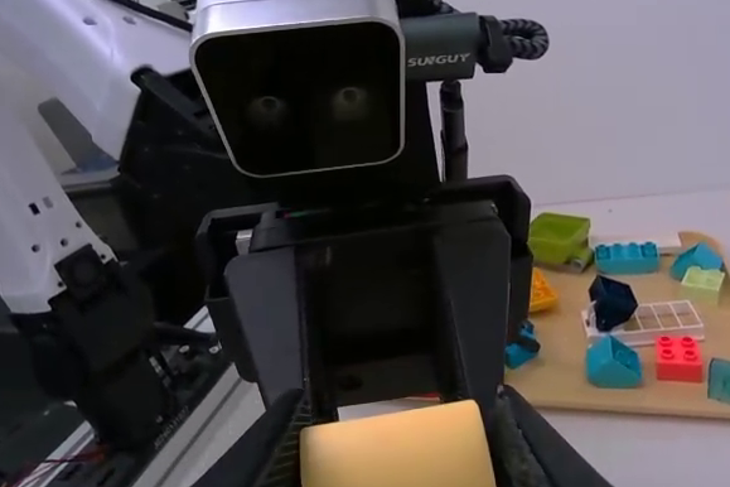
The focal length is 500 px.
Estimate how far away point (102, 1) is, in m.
0.243
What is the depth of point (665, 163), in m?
0.666
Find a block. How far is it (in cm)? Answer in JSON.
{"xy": [401, 468], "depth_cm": 8.2}
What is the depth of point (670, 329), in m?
0.428
